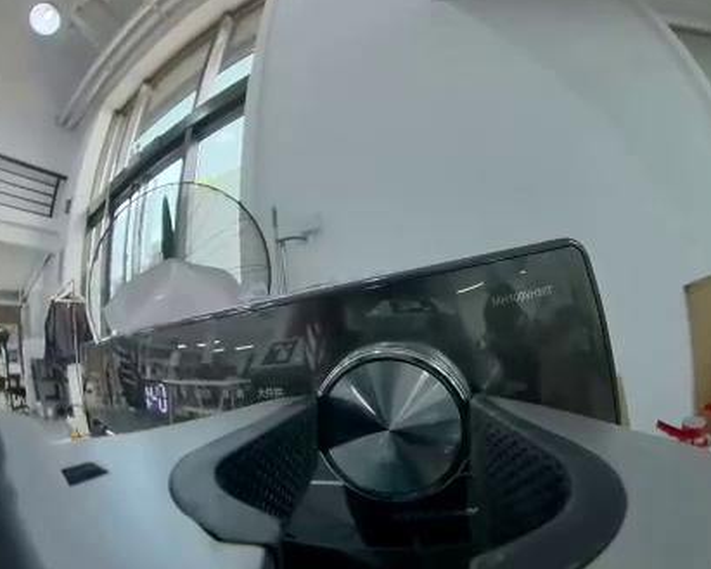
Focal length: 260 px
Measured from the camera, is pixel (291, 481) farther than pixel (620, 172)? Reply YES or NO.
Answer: NO.
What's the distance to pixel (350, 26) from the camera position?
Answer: 104.3cm.
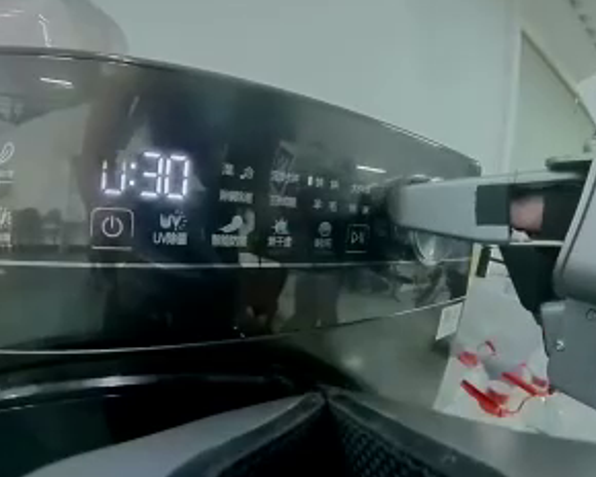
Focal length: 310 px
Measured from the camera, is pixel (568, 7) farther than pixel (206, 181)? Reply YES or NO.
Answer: YES.
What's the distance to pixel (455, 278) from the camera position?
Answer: 26.6cm.
